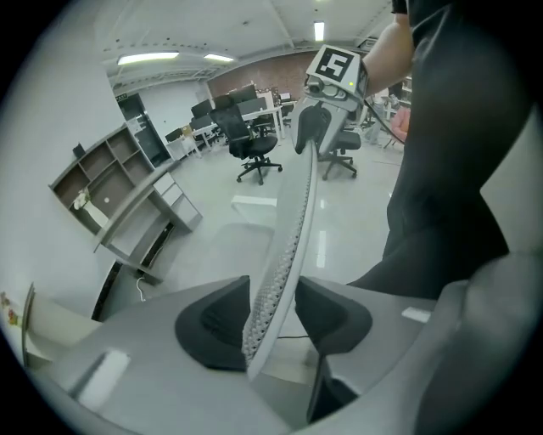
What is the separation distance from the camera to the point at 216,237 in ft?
3.319

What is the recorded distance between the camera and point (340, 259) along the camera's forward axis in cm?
72.0

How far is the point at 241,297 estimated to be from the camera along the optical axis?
76mm

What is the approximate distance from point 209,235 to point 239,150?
34.92 inches

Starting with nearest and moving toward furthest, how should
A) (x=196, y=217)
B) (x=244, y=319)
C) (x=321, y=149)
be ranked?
(x=244, y=319)
(x=321, y=149)
(x=196, y=217)

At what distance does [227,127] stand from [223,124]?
54mm

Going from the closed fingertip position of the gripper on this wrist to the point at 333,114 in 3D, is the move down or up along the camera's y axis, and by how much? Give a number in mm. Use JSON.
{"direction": "up", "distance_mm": 201}

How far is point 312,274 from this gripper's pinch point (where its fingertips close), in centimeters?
70.2

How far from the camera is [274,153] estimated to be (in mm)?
1905

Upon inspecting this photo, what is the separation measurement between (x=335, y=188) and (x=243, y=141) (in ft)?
3.386

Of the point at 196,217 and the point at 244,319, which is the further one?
the point at 196,217

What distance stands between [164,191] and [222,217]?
21.59 inches

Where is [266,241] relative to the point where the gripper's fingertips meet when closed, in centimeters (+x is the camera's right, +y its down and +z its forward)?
(-3.2, 13.0, 79.2)

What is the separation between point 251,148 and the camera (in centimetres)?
124.9

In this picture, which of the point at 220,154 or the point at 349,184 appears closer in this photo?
the point at 349,184

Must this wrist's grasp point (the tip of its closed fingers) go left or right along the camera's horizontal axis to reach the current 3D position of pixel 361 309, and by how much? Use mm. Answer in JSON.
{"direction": "right", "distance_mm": 33}

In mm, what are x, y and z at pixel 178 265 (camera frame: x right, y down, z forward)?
(-759, 409, 884)

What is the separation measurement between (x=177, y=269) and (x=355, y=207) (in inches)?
61.42

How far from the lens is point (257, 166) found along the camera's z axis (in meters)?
1.491

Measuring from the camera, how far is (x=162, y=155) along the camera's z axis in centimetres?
255.9

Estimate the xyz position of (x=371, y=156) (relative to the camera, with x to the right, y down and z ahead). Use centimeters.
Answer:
(146.7, -86.6, 146.3)

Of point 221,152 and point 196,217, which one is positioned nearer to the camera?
point 196,217

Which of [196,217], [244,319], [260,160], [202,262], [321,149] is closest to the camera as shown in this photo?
[244,319]

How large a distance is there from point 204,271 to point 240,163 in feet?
5.460

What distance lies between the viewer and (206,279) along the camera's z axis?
2.560 ft

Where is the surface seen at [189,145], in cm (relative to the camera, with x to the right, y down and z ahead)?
(-234.1, -205.4, 306.1)

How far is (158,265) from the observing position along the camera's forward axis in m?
0.901
